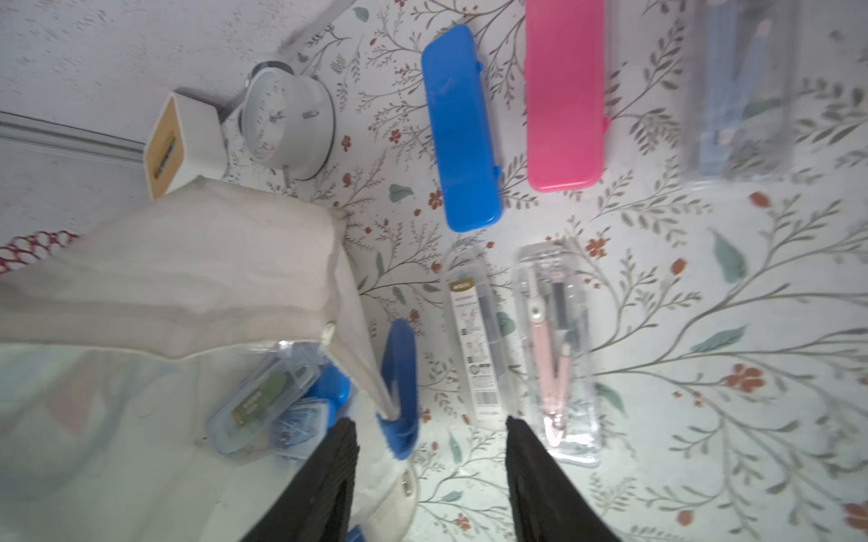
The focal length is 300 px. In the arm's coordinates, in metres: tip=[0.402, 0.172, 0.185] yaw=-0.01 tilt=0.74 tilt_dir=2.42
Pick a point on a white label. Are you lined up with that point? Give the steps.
White label: pixel (462, 290)
Where the gripper would land, going straight down: (555, 336)
Offset right in the image ≈ -0.071 m
Offset up in the image ≈ 0.031 m
Image right, in the arm's axes = (cos(yaw), sin(yaw)) = (cos(-0.01), sin(-0.01)) = (1.000, -0.010)
Image up, in the arm's axes = (-sin(yaw), cos(yaw)) = (0.010, 1.000)
Move = offset right * image right + offset up * image up = -0.071 * (1.000, -0.010) + 0.031 * (0.010, 1.000) = (-0.071, 0.032) m
Goal = tip + move = (0.402, 0.172) + (-0.071, 0.032) = (0.331, 0.204) m
Length of the move = sqrt((-0.071)^2 + 0.032^2) = 0.078 m
Lined up (within 0.02 m)? 0.078 >= 0.02, so no
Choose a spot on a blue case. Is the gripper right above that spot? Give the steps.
Blue case: pixel (450, 64)
Where the gripper would land, going straight down: (555, 336)
Offset right in the image ≈ -0.086 m
Offset up in the image ≈ 0.214 m
Image right, in the arm's axes = (cos(yaw), sin(yaw)) = (cos(-0.01), sin(-0.01)) = (1.000, -0.010)
Image up, in the arm's axes = (-sin(yaw), cos(yaw)) = (0.010, 1.000)
Move = offset right * image right + offset up * image up = -0.086 * (1.000, -0.010) + 0.214 * (0.010, 1.000) = (-0.084, 0.215) m
Goal = tip + move = (0.402, 0.172) + (-0.084, 0.215) = (0.318, 0.387) m
Length of the move = sqrt((-0.084)^2 + 0.215^2) = 0.231 m
Lined up (within 0.02 m)? 0.231 >= 0.02, so no
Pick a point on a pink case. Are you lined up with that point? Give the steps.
Pink case: pixel (565, 64)
Where the gripper would land, going straight down: (555, 336)
Offset right in the image ≈ 0.007 m
Offset up in the image ≈ 0.185 m
Image right, in the arm's axes = (cos(yaw), sin(yaw)) = (cos(-0.01), sin(-0.01)) = (1.000, -0.010)
Image up, in the arm's axes = (-sin(yaw), cos(yaw)) = (0.010, 1.000)
Move = offset right * image right + offset up * image up = 0.007 * (1.000, -0.010) + 0.185 * (0.010, 1.000) = (0.009, 0.185) m
Goal = tip + move = (0.402, 0.172) + (0.009, 0.185) = (0.411, 0.357) m
Length of the move = sqrt(0.009^2 + 0.185^2) = 0.185 m
Lined up (within 0.02 m)? 0.185 >= 0.02, so no
